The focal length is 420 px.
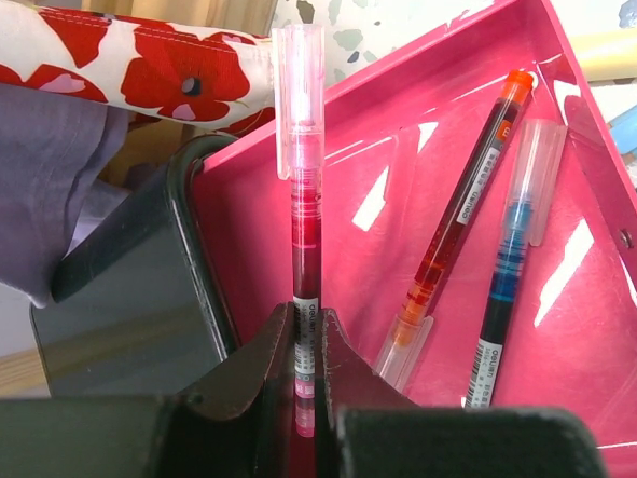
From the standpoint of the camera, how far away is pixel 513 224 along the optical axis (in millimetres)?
148

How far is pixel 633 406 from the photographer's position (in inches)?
5.47

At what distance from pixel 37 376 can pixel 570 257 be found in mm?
575

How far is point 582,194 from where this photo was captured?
0.142m

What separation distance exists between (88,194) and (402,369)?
0.763 ft

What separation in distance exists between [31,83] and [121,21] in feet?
0.143

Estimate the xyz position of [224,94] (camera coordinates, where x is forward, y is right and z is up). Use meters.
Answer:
(0.209, -0.046, 0.071)

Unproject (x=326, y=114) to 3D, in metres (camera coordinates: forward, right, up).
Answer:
(0.164, 0.003, 0.048)

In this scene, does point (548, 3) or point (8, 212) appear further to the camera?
point (8, 212)

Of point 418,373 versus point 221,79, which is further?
point 221,79

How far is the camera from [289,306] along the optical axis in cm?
13.5

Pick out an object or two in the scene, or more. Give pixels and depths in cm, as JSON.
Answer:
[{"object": "red pen", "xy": [300, 229], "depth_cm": 13.1}, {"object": "pink tray", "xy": [582, 338], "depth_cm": 14.5}]

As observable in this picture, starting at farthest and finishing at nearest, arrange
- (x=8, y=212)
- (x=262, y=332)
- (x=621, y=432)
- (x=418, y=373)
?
(x=8, y=212), (x=418, y=373), (x=621, y=432), (x=262, y=332)

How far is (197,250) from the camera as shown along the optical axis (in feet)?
0.525

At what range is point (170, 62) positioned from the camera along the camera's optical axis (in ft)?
0.612

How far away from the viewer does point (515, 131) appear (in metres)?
0.150

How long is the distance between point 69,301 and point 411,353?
7.50 inches

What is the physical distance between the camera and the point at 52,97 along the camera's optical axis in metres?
0.229
